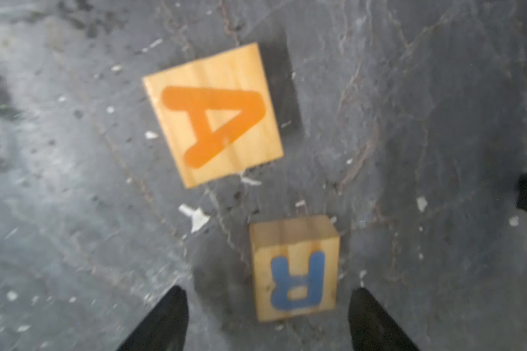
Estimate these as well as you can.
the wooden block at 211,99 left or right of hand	left
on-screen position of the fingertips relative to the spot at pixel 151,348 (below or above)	above
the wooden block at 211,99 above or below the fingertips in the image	above
